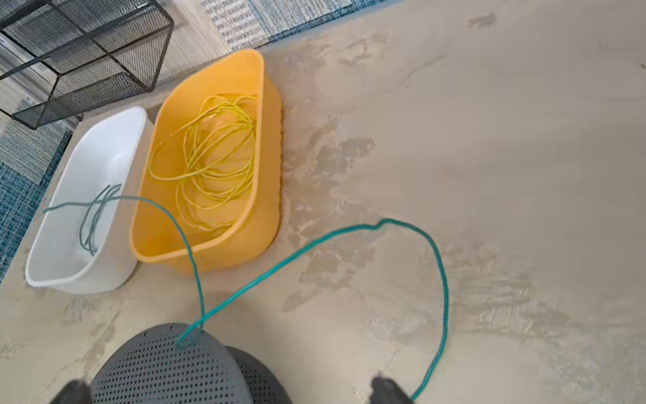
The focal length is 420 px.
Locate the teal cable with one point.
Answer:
[443,290]

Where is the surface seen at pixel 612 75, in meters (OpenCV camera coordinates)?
(0.207, -0.090, 0.365)

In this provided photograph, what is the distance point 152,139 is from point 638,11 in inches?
18.38

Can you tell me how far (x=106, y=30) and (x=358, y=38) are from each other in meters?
0.40

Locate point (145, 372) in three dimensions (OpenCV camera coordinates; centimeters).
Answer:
(-14.5, 12.9, 33.2)

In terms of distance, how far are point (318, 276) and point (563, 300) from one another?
0.558ft

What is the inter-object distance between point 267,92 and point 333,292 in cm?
20.6

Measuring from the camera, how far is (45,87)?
0.73 metres

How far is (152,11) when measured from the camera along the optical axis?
21.87 inches

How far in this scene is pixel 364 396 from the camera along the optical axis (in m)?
0.33

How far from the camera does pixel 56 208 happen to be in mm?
544

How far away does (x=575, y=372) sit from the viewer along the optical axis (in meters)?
0.29

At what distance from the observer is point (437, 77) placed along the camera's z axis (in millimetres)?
432

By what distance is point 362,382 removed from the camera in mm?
333

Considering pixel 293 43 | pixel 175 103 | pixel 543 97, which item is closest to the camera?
pixel 543 97

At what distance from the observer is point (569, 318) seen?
1.001ft

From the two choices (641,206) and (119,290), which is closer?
(641,206)

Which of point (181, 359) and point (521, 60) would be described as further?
point (521, 60)
